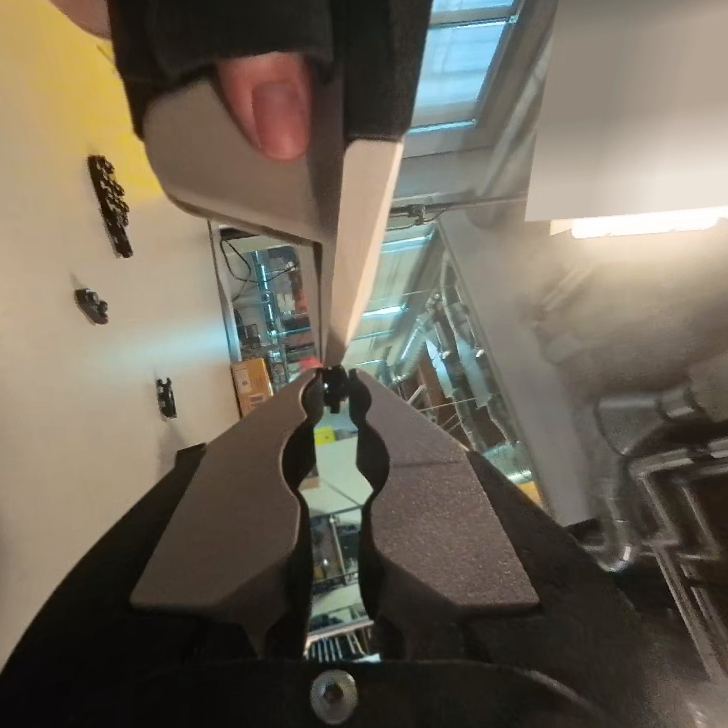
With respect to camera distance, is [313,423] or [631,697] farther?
[313,423]

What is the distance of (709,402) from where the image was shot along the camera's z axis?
2.214 metres

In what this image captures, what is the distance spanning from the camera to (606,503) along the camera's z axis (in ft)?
9.046

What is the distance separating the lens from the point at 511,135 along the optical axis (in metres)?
3.177

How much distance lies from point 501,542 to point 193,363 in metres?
0.300

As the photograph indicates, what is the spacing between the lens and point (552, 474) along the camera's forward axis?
9.881ft

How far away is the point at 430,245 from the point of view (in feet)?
16.713

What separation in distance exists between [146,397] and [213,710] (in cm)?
17.4

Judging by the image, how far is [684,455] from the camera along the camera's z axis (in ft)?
7.714

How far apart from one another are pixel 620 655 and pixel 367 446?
0.209ft

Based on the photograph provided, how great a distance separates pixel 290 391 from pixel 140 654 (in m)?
0.074

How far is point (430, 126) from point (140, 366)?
13.336 ft

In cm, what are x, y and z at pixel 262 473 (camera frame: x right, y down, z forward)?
(-2.2, 2.4, 8.6)

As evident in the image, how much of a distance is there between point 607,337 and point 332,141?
3.041 meters

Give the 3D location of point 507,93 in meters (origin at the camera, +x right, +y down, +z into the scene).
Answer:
(1.097, -2.074, 3.605)

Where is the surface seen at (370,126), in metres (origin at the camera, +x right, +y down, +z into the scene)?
(0.001, -0.052, 0.100)

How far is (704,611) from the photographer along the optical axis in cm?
253.7

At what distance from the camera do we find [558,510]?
9.511 feet

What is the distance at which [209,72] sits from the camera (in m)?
0.096
